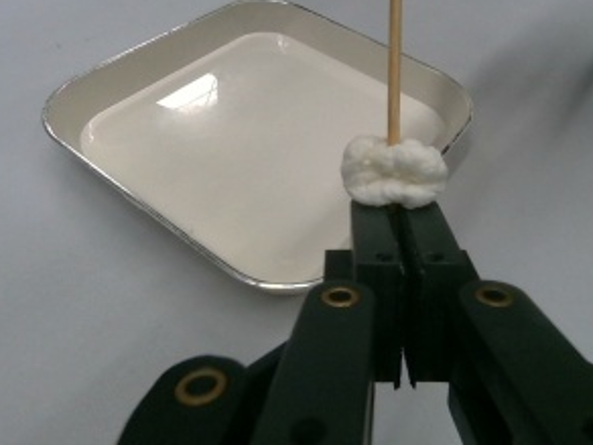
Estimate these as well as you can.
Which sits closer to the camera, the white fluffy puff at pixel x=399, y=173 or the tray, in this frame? the white fluffy puff
